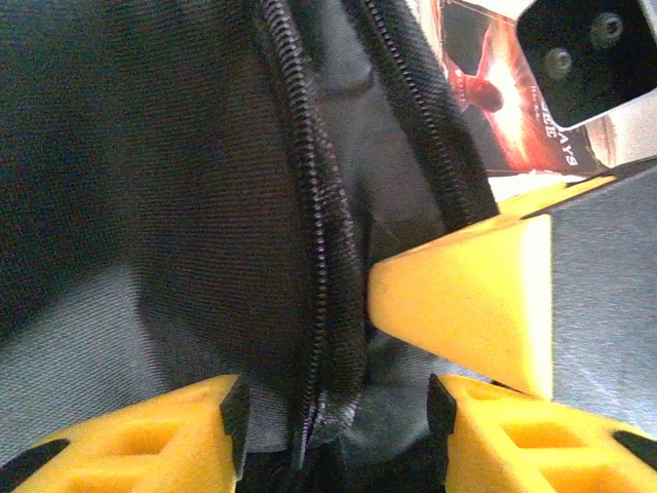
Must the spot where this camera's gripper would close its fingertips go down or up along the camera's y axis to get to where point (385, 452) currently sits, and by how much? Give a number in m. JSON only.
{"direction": "down", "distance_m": 0.020}

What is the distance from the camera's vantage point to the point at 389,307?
90 mm

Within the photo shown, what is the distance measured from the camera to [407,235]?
3.74 inches

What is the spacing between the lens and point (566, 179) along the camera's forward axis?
34.1cm

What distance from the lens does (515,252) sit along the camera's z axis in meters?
0.074

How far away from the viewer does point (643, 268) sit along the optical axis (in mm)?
78

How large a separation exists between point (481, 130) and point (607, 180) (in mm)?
230

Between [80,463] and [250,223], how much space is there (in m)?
0.054

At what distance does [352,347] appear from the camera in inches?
3.48

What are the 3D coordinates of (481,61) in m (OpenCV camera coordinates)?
(0.117, -0.145, 0.309)

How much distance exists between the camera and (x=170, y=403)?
0.075 meters

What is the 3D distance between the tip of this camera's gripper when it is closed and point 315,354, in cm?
1.3

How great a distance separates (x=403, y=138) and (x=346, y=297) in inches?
1.55

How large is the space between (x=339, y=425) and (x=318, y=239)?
1.77 inches

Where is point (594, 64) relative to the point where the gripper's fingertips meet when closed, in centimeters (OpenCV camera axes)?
(7.6, -8.8, 2.3)

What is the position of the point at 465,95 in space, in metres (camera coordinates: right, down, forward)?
(0.098, -0.112, 0.293)

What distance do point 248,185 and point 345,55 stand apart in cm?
3.7

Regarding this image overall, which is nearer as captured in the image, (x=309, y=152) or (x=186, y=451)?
(x=186, y=451)

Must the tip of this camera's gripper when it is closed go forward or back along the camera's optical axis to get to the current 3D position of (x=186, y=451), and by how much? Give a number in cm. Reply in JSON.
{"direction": "back", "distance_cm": 3.3}

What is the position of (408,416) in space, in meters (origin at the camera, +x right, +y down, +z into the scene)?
(0.020, 0.044, 0.104)

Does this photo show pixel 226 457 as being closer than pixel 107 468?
No

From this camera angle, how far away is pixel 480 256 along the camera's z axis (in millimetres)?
77

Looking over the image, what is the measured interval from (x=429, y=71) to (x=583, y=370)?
69mm

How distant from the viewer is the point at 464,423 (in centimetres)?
7.2
